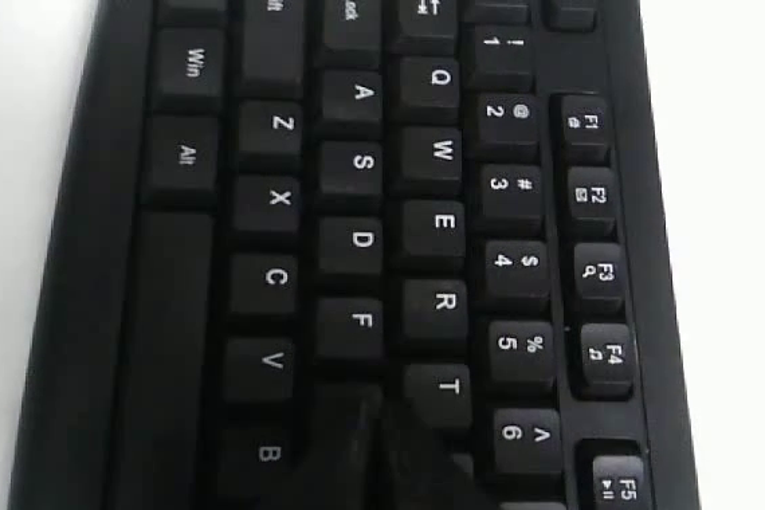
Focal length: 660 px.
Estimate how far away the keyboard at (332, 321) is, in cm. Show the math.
Real size ≈ 14.2 cm
Opposite edges: (37, 322), (675, 320)
Size in pixels = √((675 - 37)² + (322 - 320)²) = 638 px
Distance from the camera = focal length · real size / size in pixels = 660 · 14.2 / 638 = 14.7 cm
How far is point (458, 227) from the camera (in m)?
0.150
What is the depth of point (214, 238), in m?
0.146
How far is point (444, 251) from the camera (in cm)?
14.8
